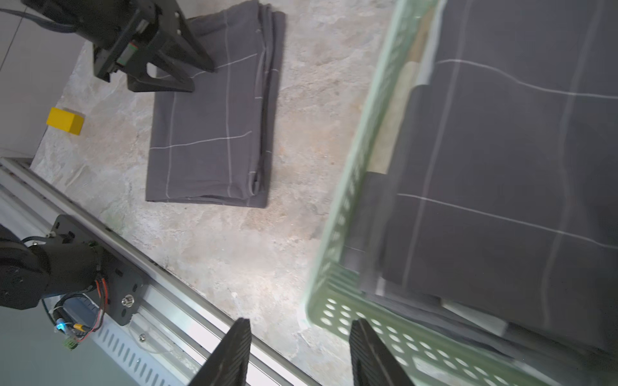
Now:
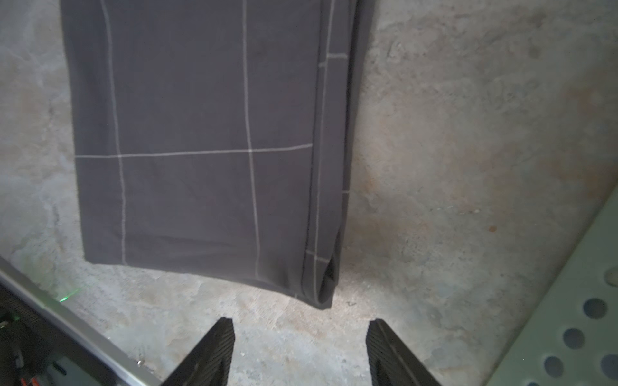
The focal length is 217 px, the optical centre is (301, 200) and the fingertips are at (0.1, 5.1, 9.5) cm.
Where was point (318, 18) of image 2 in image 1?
[255, 88]
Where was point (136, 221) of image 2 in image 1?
[174, 175]
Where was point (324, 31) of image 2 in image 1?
[254, 89]
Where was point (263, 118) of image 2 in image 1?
[234, 126]
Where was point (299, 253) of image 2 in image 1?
[245, 176]
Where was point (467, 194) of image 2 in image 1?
[320, 149]
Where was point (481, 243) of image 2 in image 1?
[329, 170]
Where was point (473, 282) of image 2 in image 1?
[328, 189]
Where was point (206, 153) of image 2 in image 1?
[209, 142]
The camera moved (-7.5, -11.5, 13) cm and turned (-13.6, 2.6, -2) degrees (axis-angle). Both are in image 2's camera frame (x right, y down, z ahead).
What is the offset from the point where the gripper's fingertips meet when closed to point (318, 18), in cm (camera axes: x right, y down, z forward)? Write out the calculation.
In image 1: (255, 88)
Lens distortion: small
Without the rotation = (255, 88) rotated by (13.6, -2.6, 2) degrees = (241, 8)
Disparity in x = 241 - 318 = -77 px
Pixels from centre = 241 - 301 = -60 px
Depth = (focal length · move right - pixels from centre · move ahead) / disparity = (217 · (-7.5) - (-60) · 13) / (-77) = (-1627.5 - (-780)) / (-77) = -847.5 / (-77) = 11.0 cm
Right of the camera ≈ 0.8 cm
Down from the camera ≈ -8.6 cm
Offset = (right, down, depth) - fingertips = (0.8, -8.6, 11.0) - (0.1, 5.1, 9.5) = (0.7, -13.7, 1.5) cm
If I closed now, would that point be between the fingertips? no
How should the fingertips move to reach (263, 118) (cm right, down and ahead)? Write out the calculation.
In image 1: (234, 126)
Lens distortion: small, but non-square pixels can throw off triangulation
Estimated depth ≈ 12.1 cm
Right of the camera ≈ -2.1 cm
Down from the camera ≈ -4.3 cm
Offset = (right, down, depth) - fingertips = (-2.1, -4.3, 12.1) - (0.1, 5.1, 9.5) = (-2.2, -9.4, 2.6) cm
If I closed now, would that point be between the fingertips? no
